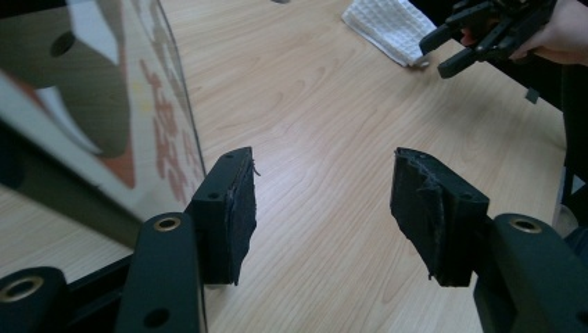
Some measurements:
### closer one? pixel (433,269) / pixel (344,64)
pixel (433,269)

### closer one? the cloth at (387,27) / pixel (425,250)
pixel (425,250)

### closer one? pixel (380,25) / pixel (210,70)
pixel (210,70)

